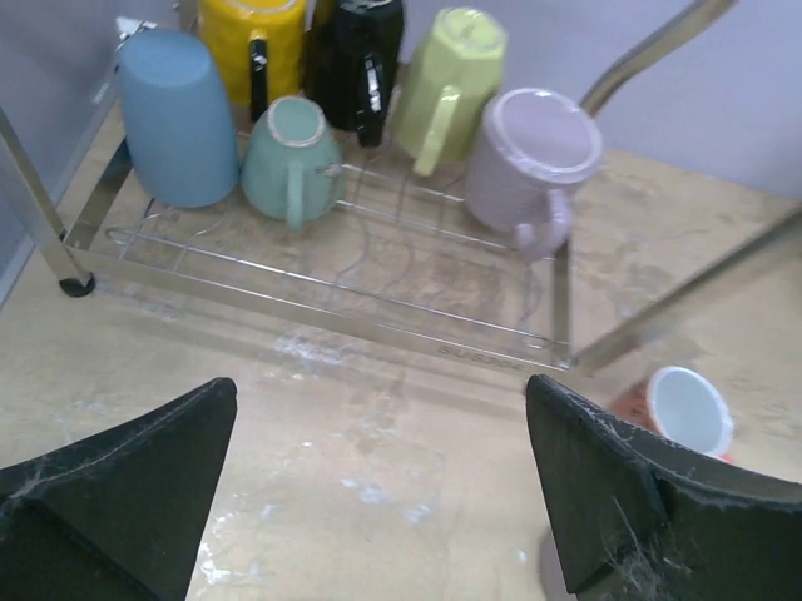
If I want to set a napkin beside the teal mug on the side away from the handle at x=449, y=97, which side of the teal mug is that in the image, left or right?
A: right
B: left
B
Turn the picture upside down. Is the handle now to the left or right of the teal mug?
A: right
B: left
B
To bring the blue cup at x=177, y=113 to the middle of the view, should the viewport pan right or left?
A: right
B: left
B
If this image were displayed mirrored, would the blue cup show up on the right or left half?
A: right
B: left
A
